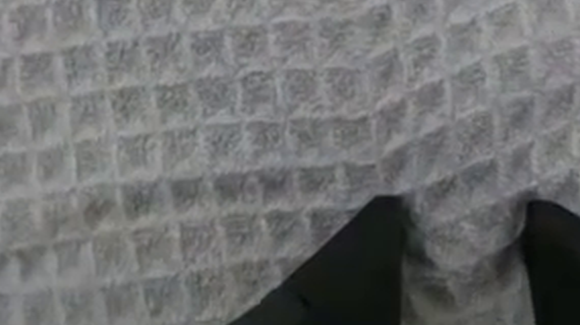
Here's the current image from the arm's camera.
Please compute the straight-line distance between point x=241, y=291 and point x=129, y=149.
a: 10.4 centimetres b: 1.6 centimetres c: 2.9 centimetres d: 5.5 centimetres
c
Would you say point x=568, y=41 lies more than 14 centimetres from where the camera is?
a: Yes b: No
b
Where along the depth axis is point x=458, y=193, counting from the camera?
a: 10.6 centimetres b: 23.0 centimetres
a
